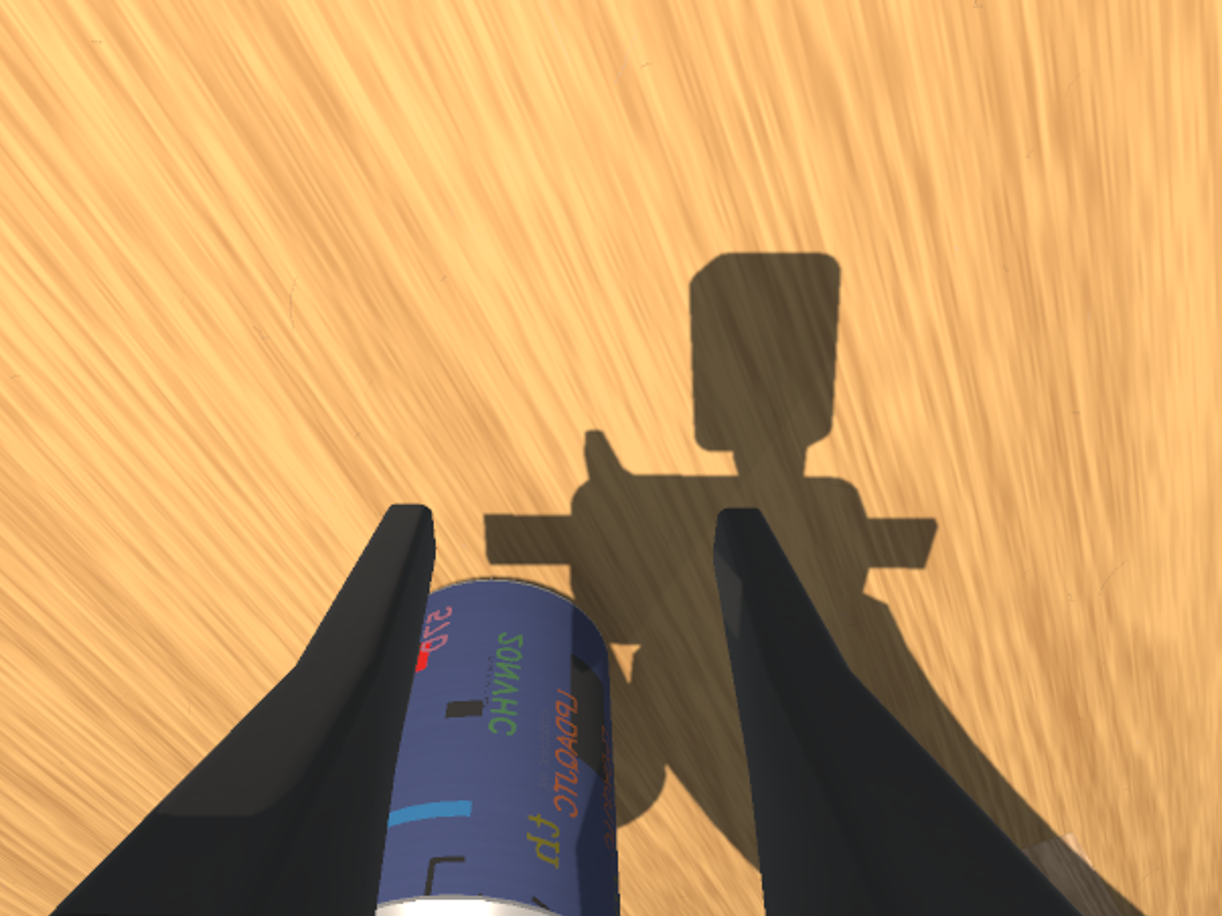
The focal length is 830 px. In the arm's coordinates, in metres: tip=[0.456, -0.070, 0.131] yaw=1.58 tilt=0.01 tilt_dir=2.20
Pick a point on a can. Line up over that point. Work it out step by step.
Can: pixel (503, 793)
Going straight down, the gripper lands at: (574, 227)
Gap right in the image ≈ -0.015 m
Gap up in the image ≈ -0.109 m
Image right, in the arm's axes = (cos(yaw), sin(yaw)) = (cos(1.58), sin(1.58)) = (-0.009, 1.000)
Image up, in the arm's axes = (-sin(yaw), cos(yaw)) = (-1.000, -0.009)
Move = gap right * image right + gap up * image up = -0.015 * (-0.009, 1.000) + (-0.109) * (-1.000, -0.009) = (0.109, -0.014) m
New position = tip + move = (0.456, -0.070) + (0.109, -0.014) = (0.565, -0.084) m
Length of the move = sqrt(0.109^2 + (-0.014)^2) = 0.110 m
Lined up before the move (within 0.02 m)? 0.110 >= 0.02, so no
